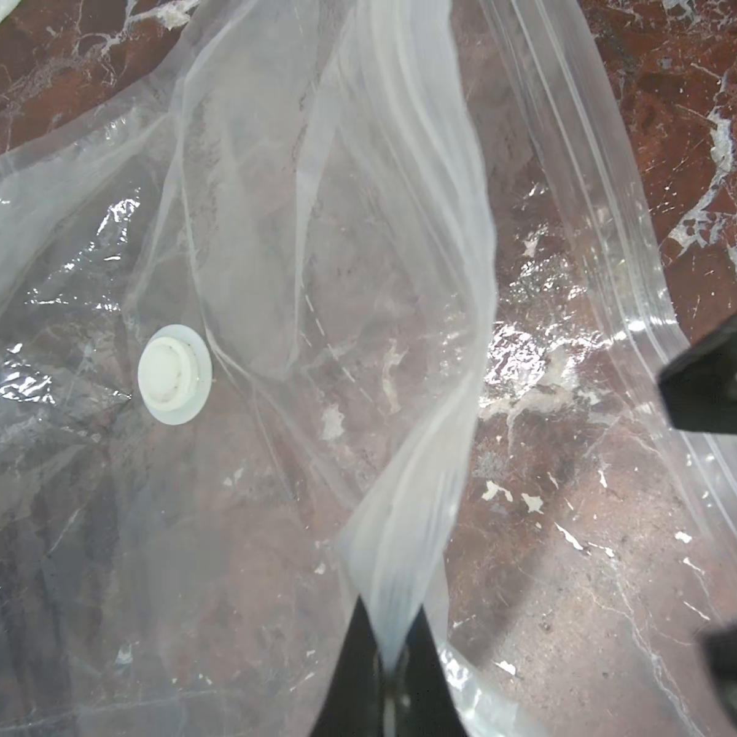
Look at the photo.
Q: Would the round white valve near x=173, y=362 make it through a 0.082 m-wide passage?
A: yep
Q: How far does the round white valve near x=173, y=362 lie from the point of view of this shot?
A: 0.251 m
